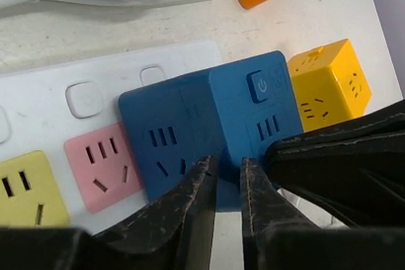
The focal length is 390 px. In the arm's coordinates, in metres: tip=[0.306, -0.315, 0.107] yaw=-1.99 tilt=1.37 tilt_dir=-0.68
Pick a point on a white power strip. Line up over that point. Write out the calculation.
White power strip: pixel (32, 94)
Spot straight below the gripper: (159, 180)
Gap right in the image: about -0.055 m
Gap up in the image: about 0.028 m
Image right, in the arm's axes = (cos(yaw), sin(yaw)) = (cos(-1.99), sin(-1.99)) = (-0.407, -0.913)
Image up, in the arm's axes = (-sin(yaw), cos(yaw)) = (0.913, -0.407)
Move = gap right * image right + gap up * image up = -0.055 * (-0.407, -0.913) + 0.028 * (0.913, -0.407) = (0.048, 0.039) m
Target = tip + move = (0.306, -0.315) + (0.048, 0.039) = (0.354, -0.276) m
Length of the move = sqrt(0.048^2 + 0.039^2) = 0.062 m
Already lined up (within 0.02 m)? 0.062 >= 0.02, so no
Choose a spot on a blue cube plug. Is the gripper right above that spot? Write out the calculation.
Blue cube plug: pixel (209, 119)
Spot straight below the gripper: (159, 180)
Gap right in the image: about -0.009 m (measured parallel to the ground, though from here the point appears right of the landing spot)
Gap up in the image: about 0.017 m
Image right, in the arm's axes = (cos(yaw), sin(yaw)) = (cos(-1.99), sin(-1.99)) = (-0.407, -0.913)
Image up, in the arm's axes = (-sin(yaw), cos(yaw)) = (0.913, -0.407)
Move = gap right * image right + gap up * image up = -0.009 * (-0.407, -0.913) + 0.017 * (0.913, -0.407) = (0.019, 0.001) m
Target = tip + move = (0.306, -0.315) + (0.019, 0.001) = (0.325, -0.314) m
Length of the move = sqrt(0.019^2 + 0.001^2) = 0.019 m
Lined up (within 0.02 m)? 0.019 < 0.02, so yes
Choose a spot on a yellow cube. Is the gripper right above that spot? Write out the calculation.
Yellow cube: pixel (330, 82)
Spot straight below the gripper: (159, 180)
Gap right in the image: about 0.150 m
Gap up in the image: about 0.102 m
Image right, in the arm's axes = (cos(yaw), sin(yaw)) = (cos(-1.99), sin(-1.99)) = (-0.407, -0.913)
Image up, in the arm's axes = (-sin(yaw), cos(yaw)) = (0.913, -0.407)
Move = gap right * image right + gap up * image up = 0.150 * (-0.407, -0.913) + 0.102 * (0.913, -0.407) = (0.032, -0.178) m
Target = tip + move = (0.306, -0.315) + (0.032, -0.178) = (0.338, -0.493) m
Length of the move = sqrt(0.032^2 + (-0.178)^2) = 0.181 m
Lined up (within 0.02 m)? 0.181 >= 0.02, so no
